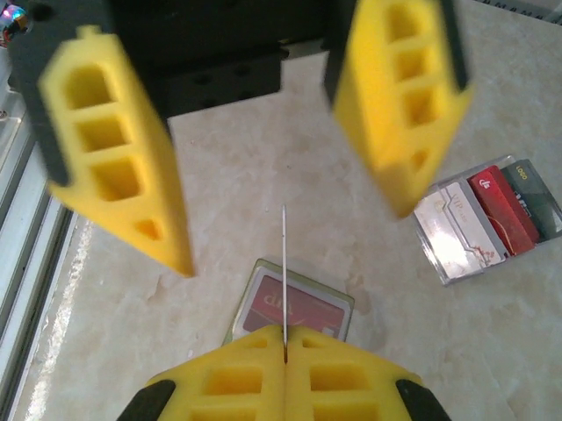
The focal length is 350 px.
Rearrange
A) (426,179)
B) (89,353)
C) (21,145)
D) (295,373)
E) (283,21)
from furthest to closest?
(21,145), (89,353), (283,21), (426,179), (295,373)

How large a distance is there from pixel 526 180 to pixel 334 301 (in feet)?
0.792

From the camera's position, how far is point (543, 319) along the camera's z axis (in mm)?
386

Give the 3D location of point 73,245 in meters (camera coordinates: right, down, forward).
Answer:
(-0.186, 0.028, 0.306)

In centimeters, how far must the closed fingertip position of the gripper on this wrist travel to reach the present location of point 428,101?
8.0

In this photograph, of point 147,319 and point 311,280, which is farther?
point 311,280

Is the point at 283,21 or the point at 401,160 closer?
the point at 401,160

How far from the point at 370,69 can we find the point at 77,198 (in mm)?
86

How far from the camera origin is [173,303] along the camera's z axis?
308 millimetres

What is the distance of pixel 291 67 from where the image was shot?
434 millimetres

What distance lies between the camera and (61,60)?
83mm

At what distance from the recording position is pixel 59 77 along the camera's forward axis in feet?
0.270

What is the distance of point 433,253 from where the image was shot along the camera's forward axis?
379 mm

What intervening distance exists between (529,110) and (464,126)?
133 mm

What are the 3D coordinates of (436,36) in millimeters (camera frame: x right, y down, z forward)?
(42, -49, 93)

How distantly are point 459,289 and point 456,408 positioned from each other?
0.117 metres

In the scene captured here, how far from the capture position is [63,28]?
3.33 inches

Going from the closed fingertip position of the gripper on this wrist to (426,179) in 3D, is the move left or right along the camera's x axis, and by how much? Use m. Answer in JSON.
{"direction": "right", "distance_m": 0.040}

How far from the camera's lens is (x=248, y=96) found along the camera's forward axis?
0.150 meters

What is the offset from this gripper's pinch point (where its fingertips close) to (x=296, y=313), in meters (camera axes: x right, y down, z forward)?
(0.013, 0.056, 0.224)

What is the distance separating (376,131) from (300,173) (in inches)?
10.97

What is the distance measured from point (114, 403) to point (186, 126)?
267 mm

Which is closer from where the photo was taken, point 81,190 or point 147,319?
point 81,190

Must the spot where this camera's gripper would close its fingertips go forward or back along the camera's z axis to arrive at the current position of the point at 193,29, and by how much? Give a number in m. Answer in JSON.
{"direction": "forward", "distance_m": 0.019}

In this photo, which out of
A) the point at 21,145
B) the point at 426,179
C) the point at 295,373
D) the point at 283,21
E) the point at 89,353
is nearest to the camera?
the point at 295,373

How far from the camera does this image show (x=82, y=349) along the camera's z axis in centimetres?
28.0

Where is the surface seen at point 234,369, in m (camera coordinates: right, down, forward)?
(-0.010, 0.032, 0.071)
